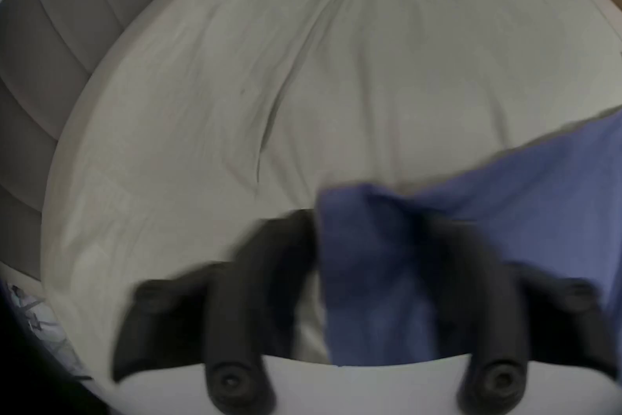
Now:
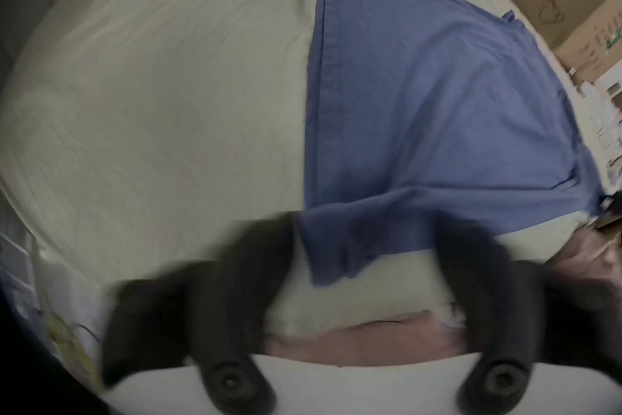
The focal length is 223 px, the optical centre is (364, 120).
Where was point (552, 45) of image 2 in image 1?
out of view
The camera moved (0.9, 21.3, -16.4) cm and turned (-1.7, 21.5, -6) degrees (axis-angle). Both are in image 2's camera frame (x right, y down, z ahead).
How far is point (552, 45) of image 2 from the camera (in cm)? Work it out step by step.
In image 1: out of view, so can't triangulate
Estimated depth ~ 65.6 cm
